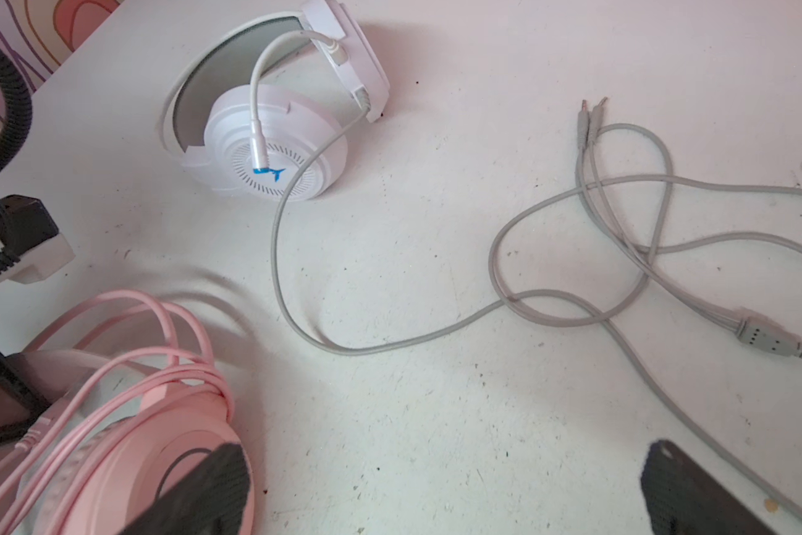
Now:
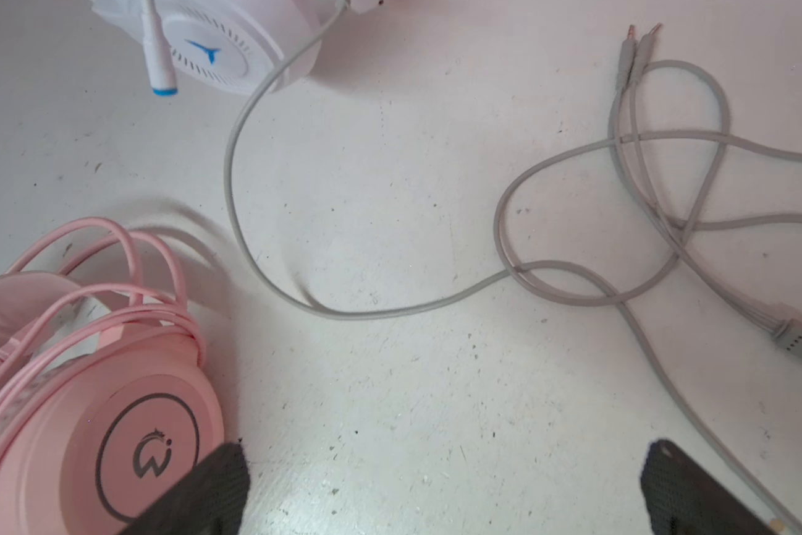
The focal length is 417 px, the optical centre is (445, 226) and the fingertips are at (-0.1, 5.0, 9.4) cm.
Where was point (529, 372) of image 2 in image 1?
[532, 392]
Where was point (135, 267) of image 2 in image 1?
[170, 332]
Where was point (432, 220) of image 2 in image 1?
[434, 268]
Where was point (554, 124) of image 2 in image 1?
[531, 180]
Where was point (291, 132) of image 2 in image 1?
[307, 206]
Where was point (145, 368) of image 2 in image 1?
[186, 418]
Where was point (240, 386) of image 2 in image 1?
[266, 438]
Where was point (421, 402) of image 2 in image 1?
[437, 432]
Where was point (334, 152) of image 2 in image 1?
[345, 220]
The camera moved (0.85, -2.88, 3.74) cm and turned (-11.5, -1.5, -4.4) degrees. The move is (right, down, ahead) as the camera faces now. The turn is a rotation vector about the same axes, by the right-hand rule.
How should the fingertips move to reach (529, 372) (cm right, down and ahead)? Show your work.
Same point in image 1: (532, 392)
Lens distortion: small
Without the rotation = (532, 392) rotated by (11.5, 1.5, 4.4) degrees = (529, 308)
Parallax in y = 308 - 372 = -64 px
Pixels from centre = 308 - 226 = 82 px
Depth = (focal length * move down - pixels from centre * move ahead) / parallax = (417 * (-2.88) - 82 * 3.74) / (-64) = (-1200.96 - 306.68) / (-64) = -1507.64 / (-64) = 23.6 cm
Right of the camera ~ 4.7 cm
Down from the camera ~ 7.7 cm
Offset = (right, down, depth) - fingertips = (4.7, 7.7, 23.6) - (-0.1, 5.0, 9.4) = (4.8, 2.7, 14.2) cm
Between the fingers? no
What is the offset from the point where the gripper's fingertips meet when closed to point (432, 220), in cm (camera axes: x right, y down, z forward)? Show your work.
Same point in image 1: (434, 268)
Lens distortion: small, but non-square pixels can throw off triangulation
Depth ~ 26.6 cm
Right of the camera = (x - centre x) * depth / focal length = (432 - 445) * 26.6 / 417 = -0.8 cm
Down from the camera = (y - centre y) * depth / focal length = (220 - 226) * 26.6 / 417 = -0.4 cm
Offset = (right, down, depth) - fingertips = (-0.8, -0.4, 26.6) - (-0.1, 5.0, 9.4) = (-0.7, -5.4, 17.2) cm
Between the fingers? no
